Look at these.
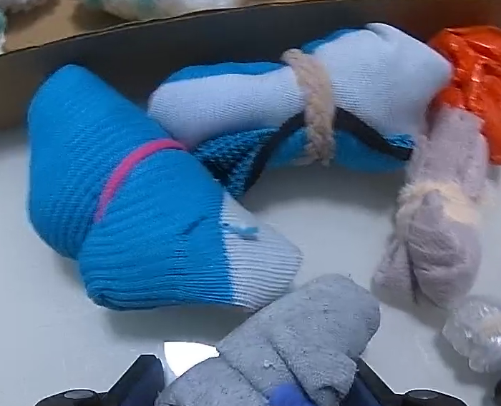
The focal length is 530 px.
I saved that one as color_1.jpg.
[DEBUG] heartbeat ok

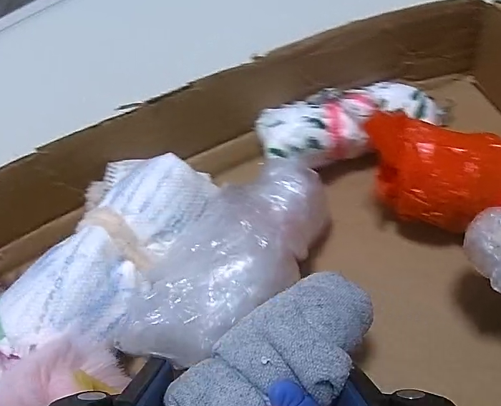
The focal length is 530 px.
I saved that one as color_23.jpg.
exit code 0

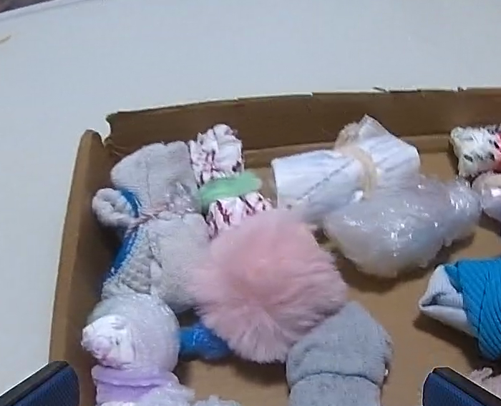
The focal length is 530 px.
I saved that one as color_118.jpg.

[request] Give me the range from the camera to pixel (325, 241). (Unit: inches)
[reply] 10.8 in
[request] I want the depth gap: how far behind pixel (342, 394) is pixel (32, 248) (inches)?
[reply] 3.1 in
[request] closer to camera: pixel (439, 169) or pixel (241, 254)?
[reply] pixel (241, 254)
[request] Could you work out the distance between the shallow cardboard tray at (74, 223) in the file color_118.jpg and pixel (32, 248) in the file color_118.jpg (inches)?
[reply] 2.3 in
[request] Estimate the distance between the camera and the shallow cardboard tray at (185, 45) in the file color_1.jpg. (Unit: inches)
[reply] 6.8 in
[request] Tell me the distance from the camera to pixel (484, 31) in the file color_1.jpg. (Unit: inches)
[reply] 7.3 in
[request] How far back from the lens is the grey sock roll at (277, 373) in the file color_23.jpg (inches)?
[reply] 4.9 in
